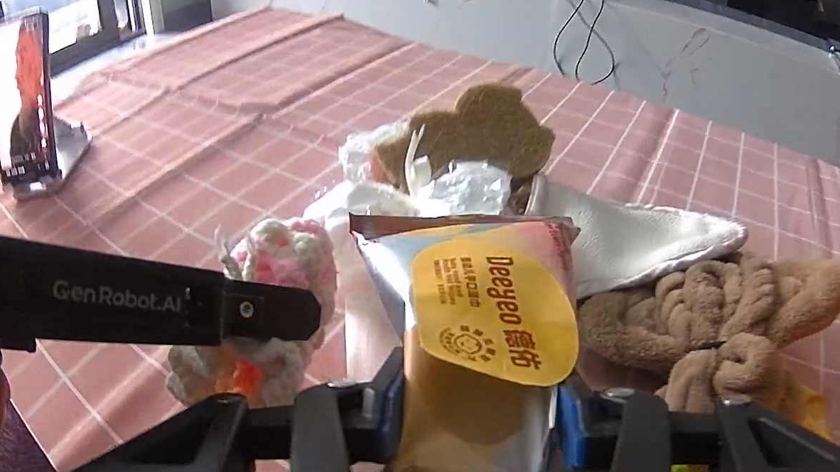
The nearer to the camera, of the white cloth at pixel (627, 245) and the yellow Deeyeo label, is the yellow Deeyeo label.
The width across the yellow Deeyeo label works out to 49 mm.
